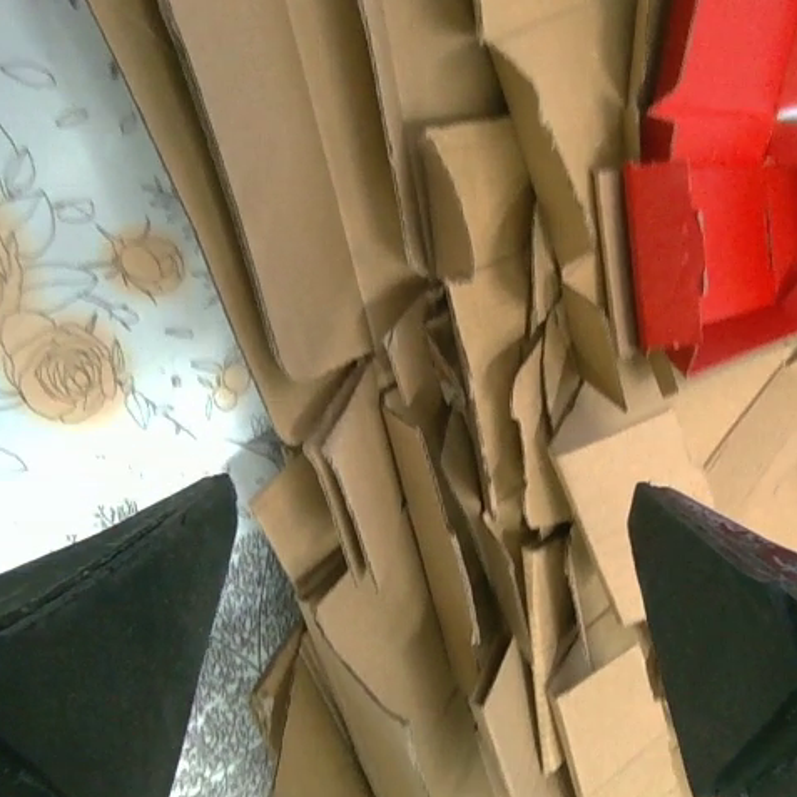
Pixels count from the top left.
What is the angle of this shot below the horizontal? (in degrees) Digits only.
48
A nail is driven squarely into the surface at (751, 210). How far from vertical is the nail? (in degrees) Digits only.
14
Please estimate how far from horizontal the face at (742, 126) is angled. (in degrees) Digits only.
20
